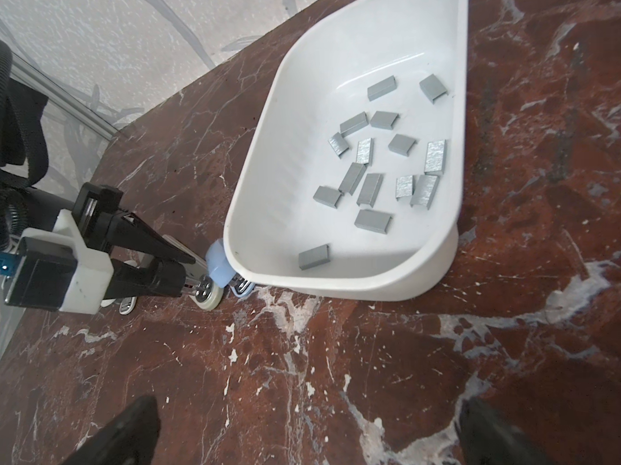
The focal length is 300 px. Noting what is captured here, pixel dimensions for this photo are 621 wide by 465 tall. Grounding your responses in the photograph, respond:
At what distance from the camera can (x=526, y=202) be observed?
0.623 ft

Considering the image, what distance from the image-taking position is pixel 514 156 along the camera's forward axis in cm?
20.6

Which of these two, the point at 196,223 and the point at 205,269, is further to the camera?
the point at 196,223

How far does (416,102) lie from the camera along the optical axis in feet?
0.877

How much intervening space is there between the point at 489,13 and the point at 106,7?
25.05 inches

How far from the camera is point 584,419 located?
13.8 centimetres

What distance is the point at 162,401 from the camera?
0.924ft

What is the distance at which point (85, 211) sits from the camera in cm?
23.8

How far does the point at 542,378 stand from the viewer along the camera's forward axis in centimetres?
15.2

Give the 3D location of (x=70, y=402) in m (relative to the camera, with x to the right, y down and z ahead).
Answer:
(-0.294, 0.195, 0.363)

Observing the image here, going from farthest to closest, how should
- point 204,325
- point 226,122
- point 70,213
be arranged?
1. point 226,122
2. point 204,325
3. point 70,213

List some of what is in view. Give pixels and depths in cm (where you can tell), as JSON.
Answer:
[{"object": "white tub", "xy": [253, 161], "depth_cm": 25.4}, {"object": "light blue stapler", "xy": [220, 264]}]

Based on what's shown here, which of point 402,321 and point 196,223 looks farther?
point 196,223

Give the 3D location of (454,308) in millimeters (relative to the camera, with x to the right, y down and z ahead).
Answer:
(87, 43, 186)

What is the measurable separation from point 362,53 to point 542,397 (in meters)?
0.291

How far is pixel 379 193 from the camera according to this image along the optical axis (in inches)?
9.71

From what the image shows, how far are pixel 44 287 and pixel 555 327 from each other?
278 mm

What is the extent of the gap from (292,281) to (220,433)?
14.7 centimetres
